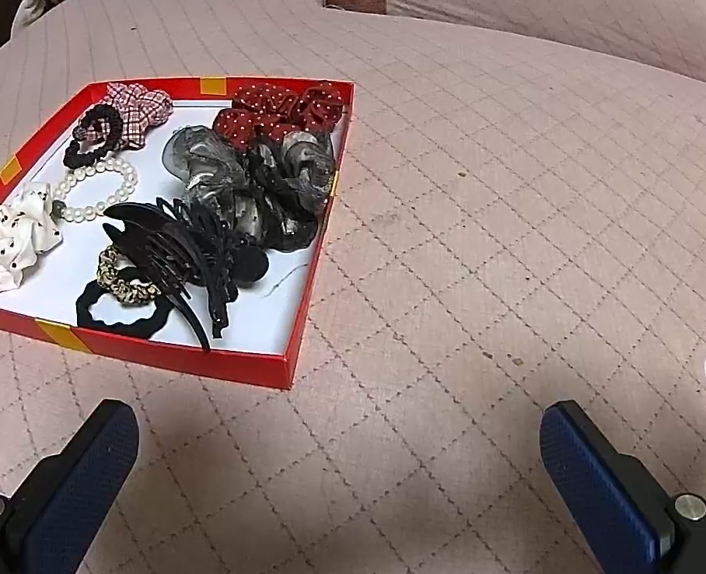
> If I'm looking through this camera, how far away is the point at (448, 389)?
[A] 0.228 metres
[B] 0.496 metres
A
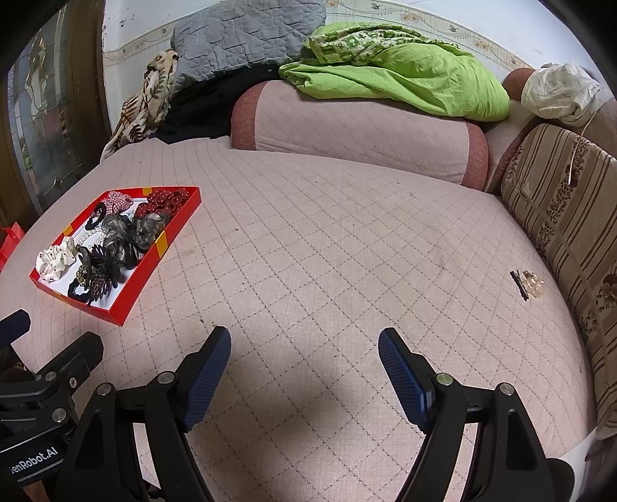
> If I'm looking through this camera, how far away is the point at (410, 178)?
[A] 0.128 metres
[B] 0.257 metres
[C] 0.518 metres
C
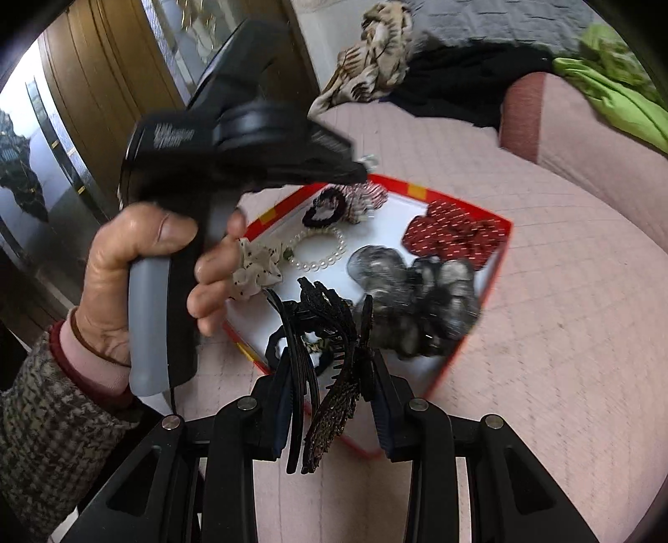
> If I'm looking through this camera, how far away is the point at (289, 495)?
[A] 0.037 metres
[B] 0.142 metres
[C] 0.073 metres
B
